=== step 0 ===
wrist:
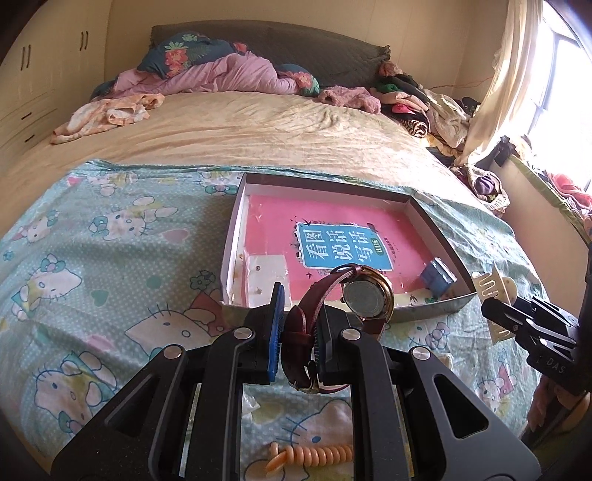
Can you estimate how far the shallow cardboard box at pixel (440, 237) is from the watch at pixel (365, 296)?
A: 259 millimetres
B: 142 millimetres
A: 259 millimetres
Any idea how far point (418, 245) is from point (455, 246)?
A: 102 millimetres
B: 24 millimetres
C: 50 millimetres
A: 102 millimetres
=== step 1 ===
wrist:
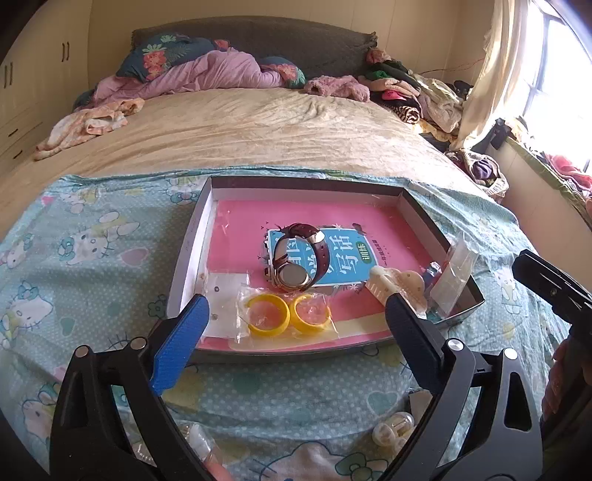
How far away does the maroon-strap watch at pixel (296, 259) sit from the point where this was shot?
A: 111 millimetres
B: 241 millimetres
B: 241 millimetres
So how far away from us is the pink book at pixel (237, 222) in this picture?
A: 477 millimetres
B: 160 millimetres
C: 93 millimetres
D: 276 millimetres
D: 276 millimetres
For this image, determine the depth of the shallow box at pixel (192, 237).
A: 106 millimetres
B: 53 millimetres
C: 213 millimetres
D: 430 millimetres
C: 213 millimetres
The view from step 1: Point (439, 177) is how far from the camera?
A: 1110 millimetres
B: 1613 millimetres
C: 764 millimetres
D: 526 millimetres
D: 526 millimetres
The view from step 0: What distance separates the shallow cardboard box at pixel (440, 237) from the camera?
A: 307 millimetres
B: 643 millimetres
A: 307 millimetres
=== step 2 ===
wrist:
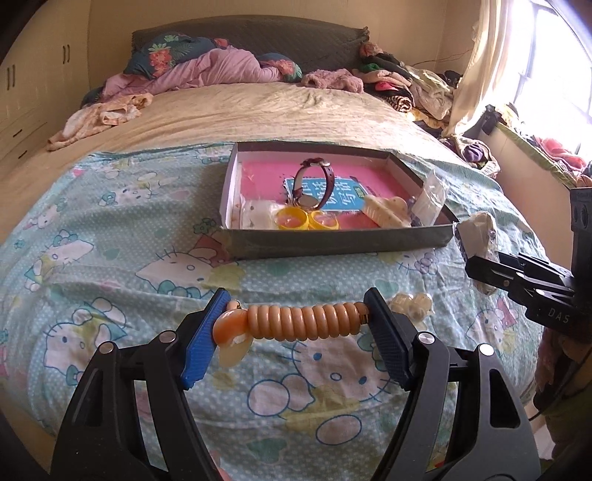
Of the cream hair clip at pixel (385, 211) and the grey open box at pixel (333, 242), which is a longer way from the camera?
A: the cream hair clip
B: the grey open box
A: the cream hair clip
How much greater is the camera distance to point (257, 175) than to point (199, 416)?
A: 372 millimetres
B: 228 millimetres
B: 228 millimetres
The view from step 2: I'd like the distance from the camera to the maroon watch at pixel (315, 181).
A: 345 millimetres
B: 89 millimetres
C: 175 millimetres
A: 345 millimetres
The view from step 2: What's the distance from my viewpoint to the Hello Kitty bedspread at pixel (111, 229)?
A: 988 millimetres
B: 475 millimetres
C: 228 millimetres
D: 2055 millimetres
C: 228 millimetres
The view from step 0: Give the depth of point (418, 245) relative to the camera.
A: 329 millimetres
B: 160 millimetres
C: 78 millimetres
A: 329 millimetres
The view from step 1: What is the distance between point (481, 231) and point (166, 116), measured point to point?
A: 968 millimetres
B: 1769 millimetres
A: 968 millimetres
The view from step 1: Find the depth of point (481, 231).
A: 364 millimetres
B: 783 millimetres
A: 364 millimetres
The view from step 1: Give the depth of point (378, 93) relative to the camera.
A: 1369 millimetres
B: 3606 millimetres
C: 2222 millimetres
A: 1369 millimetres
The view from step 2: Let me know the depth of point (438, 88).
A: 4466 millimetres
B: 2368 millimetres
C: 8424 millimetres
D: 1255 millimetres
D: 1255 millimetres
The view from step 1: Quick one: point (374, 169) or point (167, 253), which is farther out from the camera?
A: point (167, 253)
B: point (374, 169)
B: point (374, 169)
